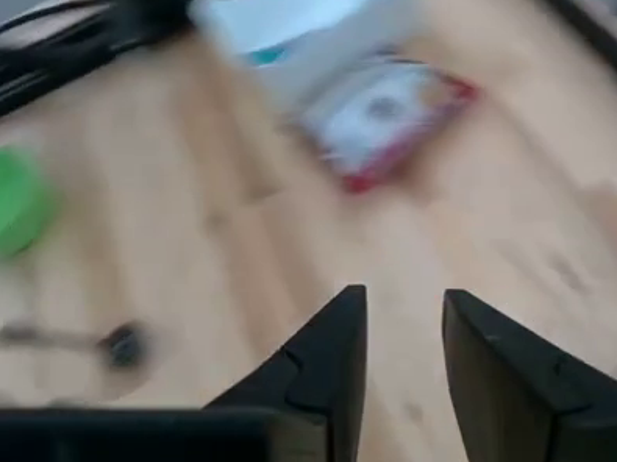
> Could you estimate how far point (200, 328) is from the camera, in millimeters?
Point (200, 328) sits about 451 millimeters away.
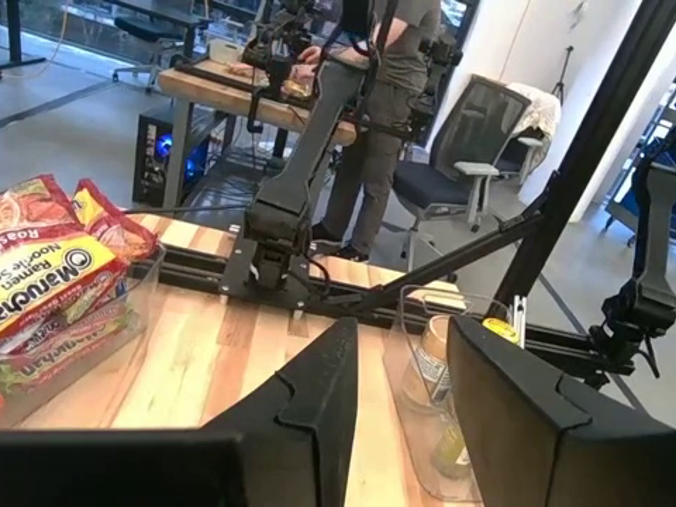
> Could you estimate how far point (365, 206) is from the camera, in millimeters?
Point (365, 206) sits about 2413 millimeters away.
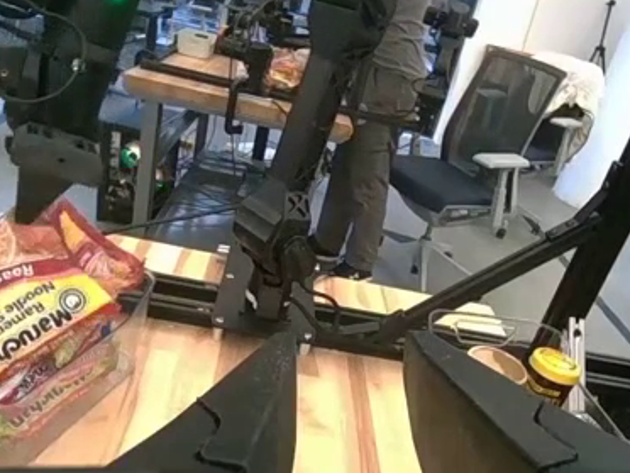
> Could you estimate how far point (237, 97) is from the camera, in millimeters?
Point (237, 97) sits about 1818 millimeters away.
